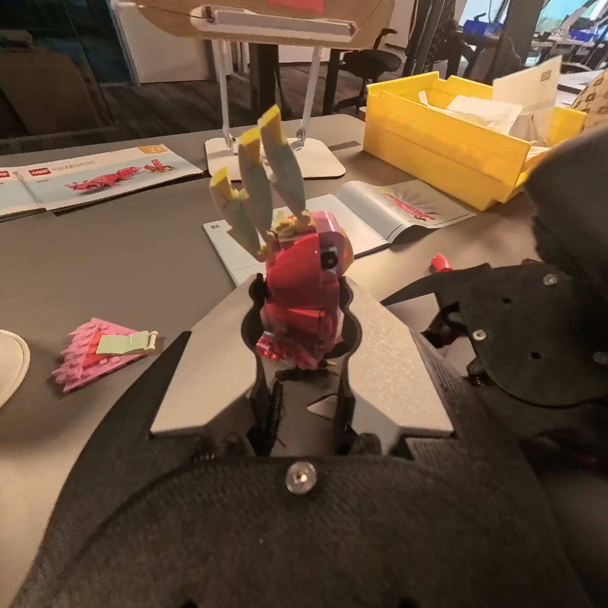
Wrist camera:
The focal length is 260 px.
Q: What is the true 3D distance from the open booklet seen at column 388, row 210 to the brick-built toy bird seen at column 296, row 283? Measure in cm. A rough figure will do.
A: 27
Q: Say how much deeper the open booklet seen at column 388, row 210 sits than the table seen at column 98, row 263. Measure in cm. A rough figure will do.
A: 8
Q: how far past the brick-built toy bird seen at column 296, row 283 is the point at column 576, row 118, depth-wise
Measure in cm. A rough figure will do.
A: 29
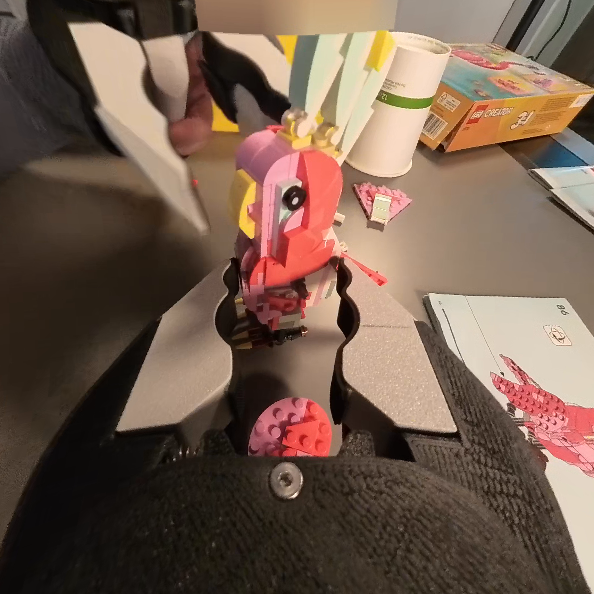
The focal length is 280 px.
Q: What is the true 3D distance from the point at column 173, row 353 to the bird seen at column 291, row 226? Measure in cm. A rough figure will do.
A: 6
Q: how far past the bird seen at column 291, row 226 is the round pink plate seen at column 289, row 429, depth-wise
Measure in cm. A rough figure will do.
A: 4
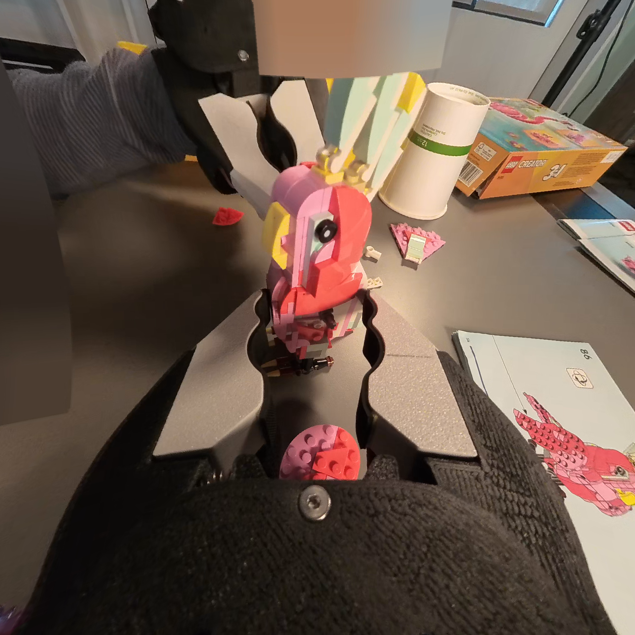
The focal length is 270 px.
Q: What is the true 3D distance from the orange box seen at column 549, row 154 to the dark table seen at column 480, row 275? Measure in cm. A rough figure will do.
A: 22
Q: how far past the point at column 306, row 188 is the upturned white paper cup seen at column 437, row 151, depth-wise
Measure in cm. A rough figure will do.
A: 19
